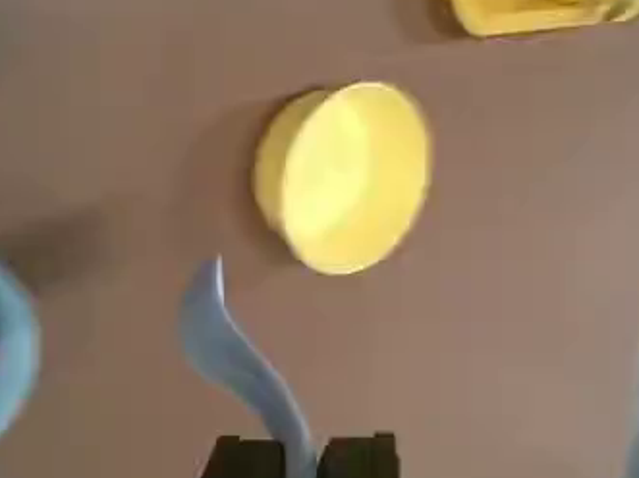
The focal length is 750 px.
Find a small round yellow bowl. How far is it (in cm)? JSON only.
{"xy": [340, 170], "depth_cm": 49.9}
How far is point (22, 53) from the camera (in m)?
0.345
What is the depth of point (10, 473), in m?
0.402
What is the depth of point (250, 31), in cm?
42.5
